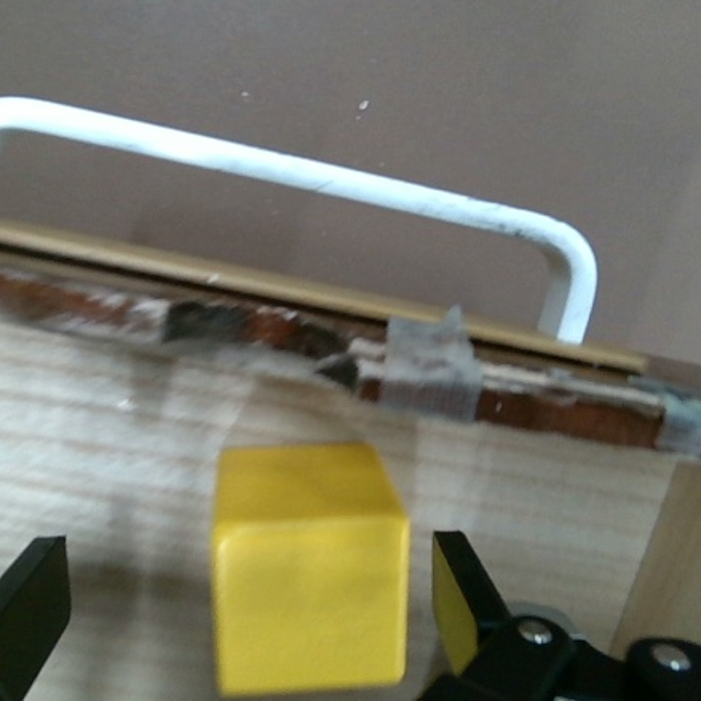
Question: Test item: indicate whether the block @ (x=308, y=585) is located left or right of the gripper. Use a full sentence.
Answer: Relative to the gripper, the block @ (x=308, y=585) is on the right.

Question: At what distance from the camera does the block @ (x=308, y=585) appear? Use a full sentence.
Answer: The camera sees the block @ (x=308, y=585) at a depth of 145mm.

